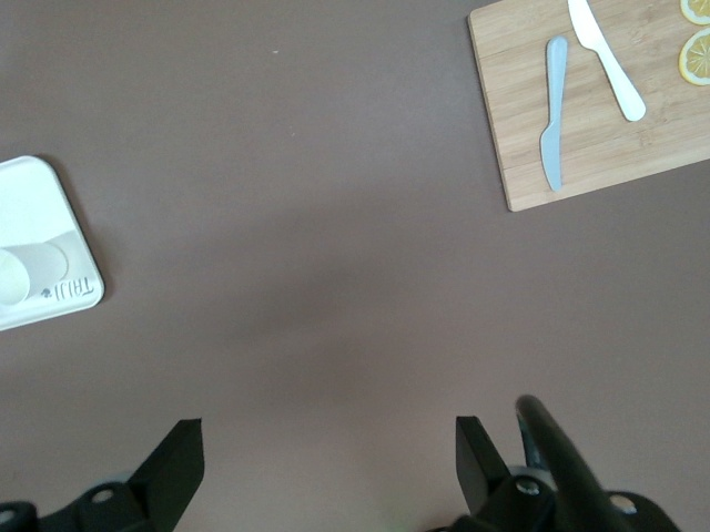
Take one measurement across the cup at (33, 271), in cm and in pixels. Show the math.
Physical size ≈ 6.8 cm
Opposite edges: (33, 244), (33, 295)
Size in pixels = 295 - 244 = 51 px
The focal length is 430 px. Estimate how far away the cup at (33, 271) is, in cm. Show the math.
Distance = focal length × physical size / size in pixels = 430 × 6.8 / 51 = 57.3 cm
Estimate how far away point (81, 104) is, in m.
0.55
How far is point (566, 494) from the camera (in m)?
0.09
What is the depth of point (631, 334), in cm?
58.2
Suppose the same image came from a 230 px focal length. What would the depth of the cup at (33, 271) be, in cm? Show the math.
Distance = focal length × physical size / size in pixels = 230 × 6.8 / 51 = 30.7 cm
